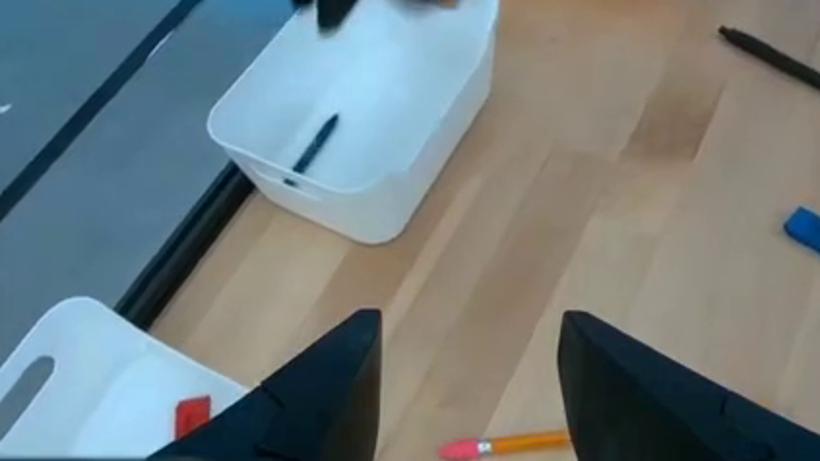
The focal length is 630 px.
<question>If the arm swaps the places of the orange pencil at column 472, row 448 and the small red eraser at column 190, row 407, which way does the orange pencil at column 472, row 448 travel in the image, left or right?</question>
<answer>Left</answer>
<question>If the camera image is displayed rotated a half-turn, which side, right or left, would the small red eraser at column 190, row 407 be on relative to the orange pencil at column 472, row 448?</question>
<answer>Right</answer>
